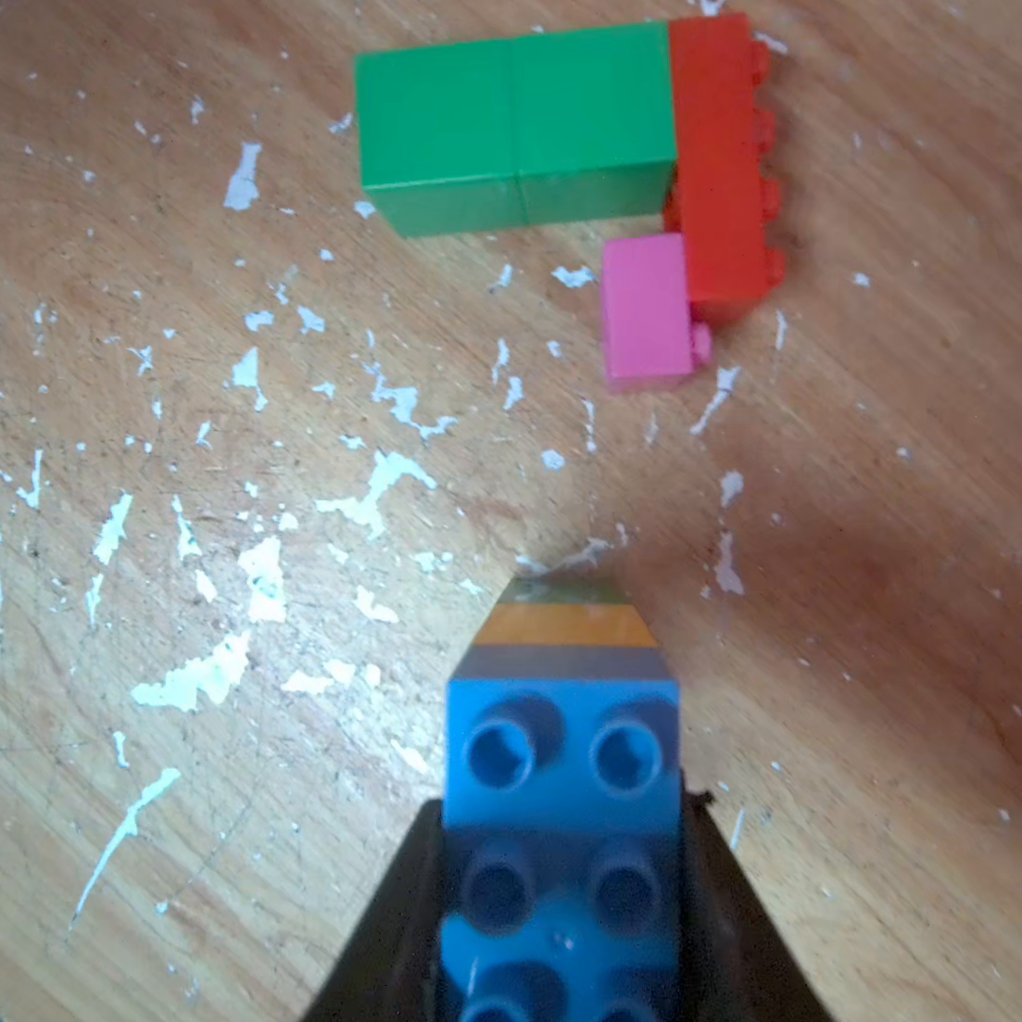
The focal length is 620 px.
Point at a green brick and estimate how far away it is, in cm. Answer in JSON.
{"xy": [596, 152], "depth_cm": 15.1}
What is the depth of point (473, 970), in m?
0.079
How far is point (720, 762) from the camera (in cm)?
17.5
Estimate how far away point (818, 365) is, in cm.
17.6
